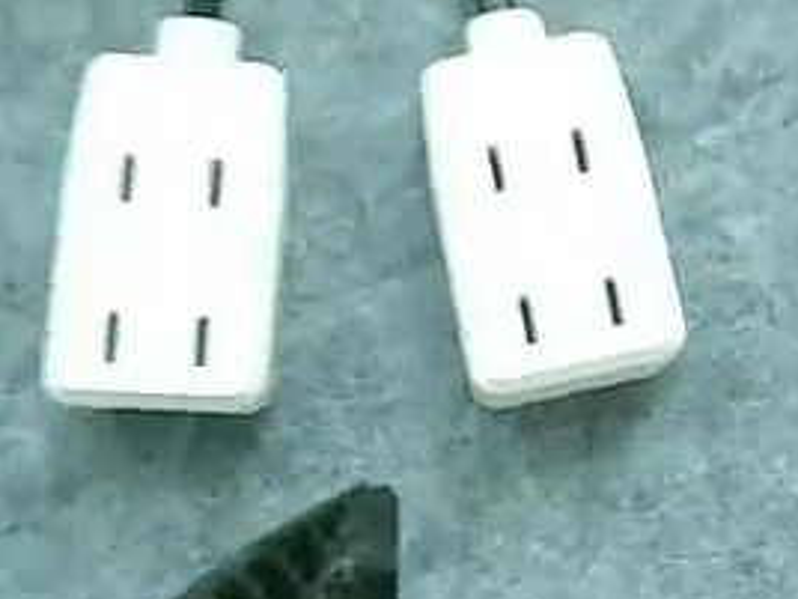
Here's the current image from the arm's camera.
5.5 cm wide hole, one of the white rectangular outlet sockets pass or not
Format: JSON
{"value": true}

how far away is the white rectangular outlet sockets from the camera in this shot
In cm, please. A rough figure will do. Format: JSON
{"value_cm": 19}

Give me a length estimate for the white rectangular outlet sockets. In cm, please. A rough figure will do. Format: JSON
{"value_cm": 6}

